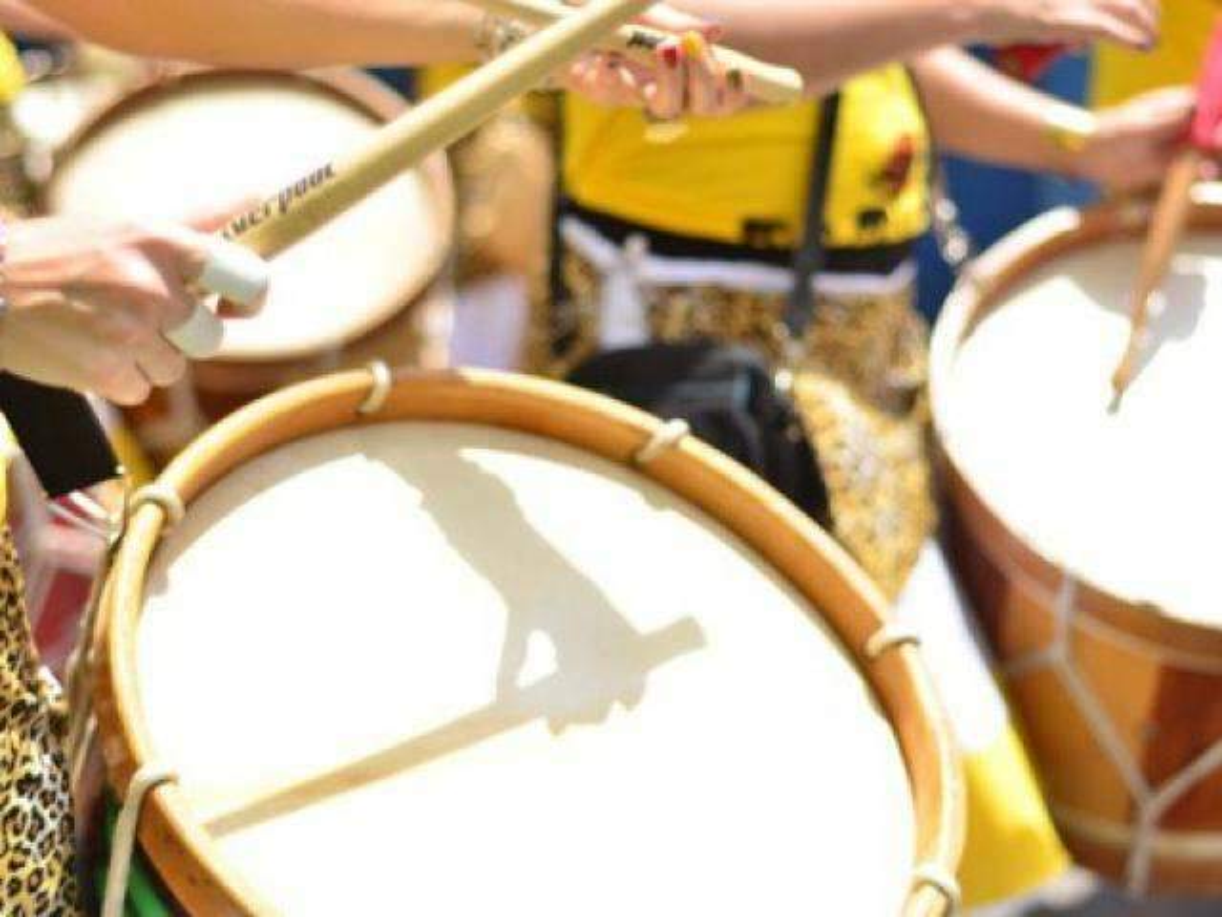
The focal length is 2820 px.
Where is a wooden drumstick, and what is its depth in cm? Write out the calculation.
Location: (1156, 260)
Edges: (1114, 409), (1190, 149)
Apparent span = sqrt((1190 - 1114)**2 + (409 - 149)**2) = 271 px
Actual span ~ 20.0 cm
Distance = focal length * actual span / apparent span = 2820 * 20.0 / 271 = 208.1 cm
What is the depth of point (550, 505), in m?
1.760
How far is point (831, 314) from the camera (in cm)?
217.1
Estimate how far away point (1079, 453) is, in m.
1.989
